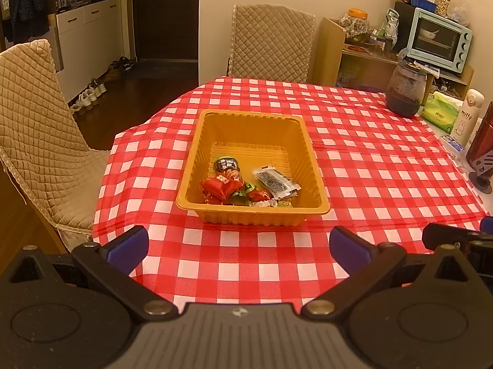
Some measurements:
the white bottle at <464, 124> to the yellow tray at <258, 139> straight line: 64.8 cm
the white bottle at <464, 124> observed depth: 62.8 cm
the yellow tray at <258, 139> depth: 59.1 cm
the yellow tray at <258, 139> measured width: 21.4 cm
